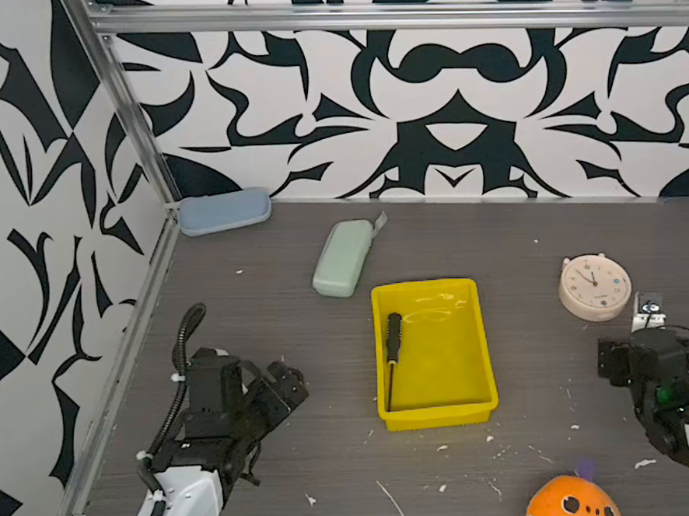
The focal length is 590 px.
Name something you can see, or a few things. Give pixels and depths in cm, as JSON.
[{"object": "black handled screwdriver", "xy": [395, 319], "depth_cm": 102.6}, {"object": "green zippered case", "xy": [341, 265], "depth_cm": 108.5}, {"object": "yellow plastic bin", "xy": [432, 353], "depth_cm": 101.6}, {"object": "pink round alarm clock", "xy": [592, 286], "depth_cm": 107.0}]
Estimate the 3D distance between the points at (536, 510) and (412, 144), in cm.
70.8
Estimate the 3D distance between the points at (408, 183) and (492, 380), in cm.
52.2
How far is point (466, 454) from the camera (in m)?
0.900
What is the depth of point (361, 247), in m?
1.117
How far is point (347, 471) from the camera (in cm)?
89.0
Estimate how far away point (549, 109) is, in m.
1.122
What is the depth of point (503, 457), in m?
0.894
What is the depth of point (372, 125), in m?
1.136
